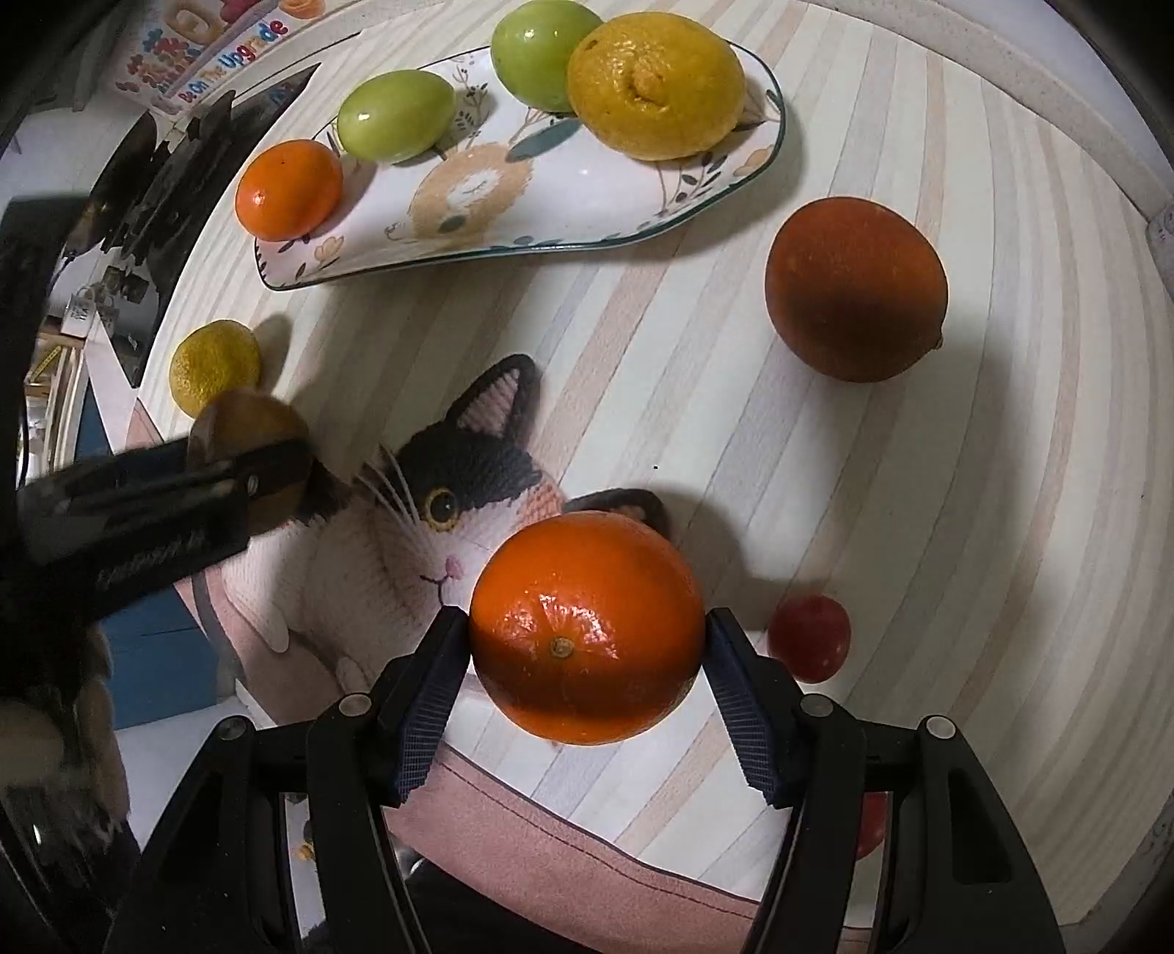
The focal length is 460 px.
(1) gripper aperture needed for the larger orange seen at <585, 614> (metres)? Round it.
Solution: Around 0.05 m across.
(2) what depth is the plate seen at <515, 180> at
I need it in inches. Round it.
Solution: Close to 6 in.
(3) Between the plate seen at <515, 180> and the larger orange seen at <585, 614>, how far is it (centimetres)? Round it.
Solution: About 17 cm, straight-line.
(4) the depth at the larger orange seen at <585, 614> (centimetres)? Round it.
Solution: I'd estimate 9 cm.
